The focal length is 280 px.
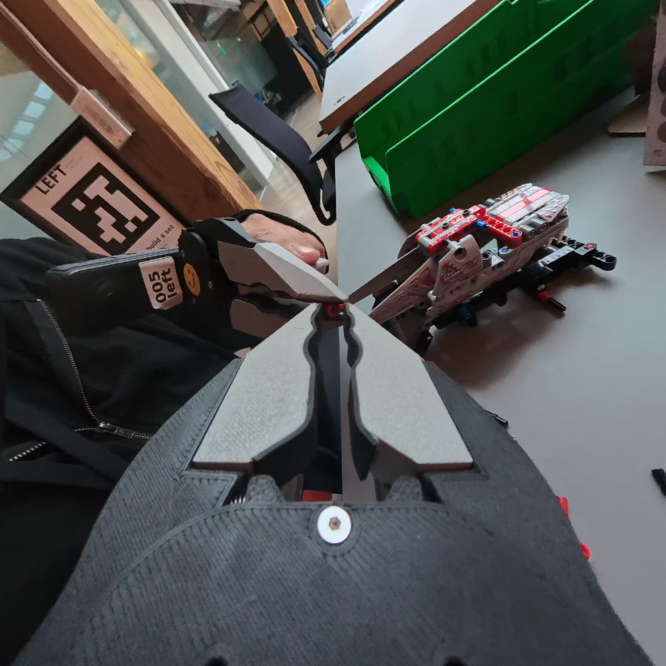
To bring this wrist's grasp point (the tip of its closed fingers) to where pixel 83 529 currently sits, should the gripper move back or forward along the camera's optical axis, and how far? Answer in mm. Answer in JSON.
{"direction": "forward", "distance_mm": 71}

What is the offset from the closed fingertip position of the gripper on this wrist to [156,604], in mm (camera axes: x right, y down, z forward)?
(-25, 54, -112)

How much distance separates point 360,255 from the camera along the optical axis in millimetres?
415

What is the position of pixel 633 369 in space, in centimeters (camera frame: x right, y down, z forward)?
(18.5, 2.3, 17.2)

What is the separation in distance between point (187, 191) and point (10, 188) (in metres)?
0.395

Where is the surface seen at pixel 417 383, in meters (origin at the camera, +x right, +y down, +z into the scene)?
(0.026, 0.015, 0.086)

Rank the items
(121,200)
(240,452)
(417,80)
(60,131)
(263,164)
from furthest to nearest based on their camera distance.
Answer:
(263,164)
(60,131)
(121,200)
(417,80)
(240,452)

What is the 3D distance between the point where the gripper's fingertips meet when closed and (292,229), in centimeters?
12.9

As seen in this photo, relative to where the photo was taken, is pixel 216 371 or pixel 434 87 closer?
pixel 216 371

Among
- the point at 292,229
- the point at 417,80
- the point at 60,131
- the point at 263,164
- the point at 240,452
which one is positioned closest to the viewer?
the point at 240,452

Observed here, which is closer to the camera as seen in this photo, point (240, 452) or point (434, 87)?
point (240, 452)

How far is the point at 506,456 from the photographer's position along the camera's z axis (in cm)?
6.6

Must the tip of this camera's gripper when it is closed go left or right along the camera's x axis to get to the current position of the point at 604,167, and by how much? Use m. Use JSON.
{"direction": "right", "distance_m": 0.259}

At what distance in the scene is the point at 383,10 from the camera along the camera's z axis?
84.30 inches

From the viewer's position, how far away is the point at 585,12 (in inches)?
9.92

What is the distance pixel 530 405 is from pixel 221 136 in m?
5.135

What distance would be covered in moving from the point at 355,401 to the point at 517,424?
16.6cm

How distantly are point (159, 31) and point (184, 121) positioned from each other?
14.349ft

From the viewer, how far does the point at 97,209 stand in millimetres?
647

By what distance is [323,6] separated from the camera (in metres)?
4.605

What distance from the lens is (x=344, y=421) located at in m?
0.264

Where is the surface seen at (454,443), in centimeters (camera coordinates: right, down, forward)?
(3.0, 2.7, 6.8)

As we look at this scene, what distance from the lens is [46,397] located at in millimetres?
258

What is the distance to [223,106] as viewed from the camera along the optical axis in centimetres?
104.5

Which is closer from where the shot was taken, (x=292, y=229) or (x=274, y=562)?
(x=274, y=562)

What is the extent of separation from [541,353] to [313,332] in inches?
7.37

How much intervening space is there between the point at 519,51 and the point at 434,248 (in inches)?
18.45
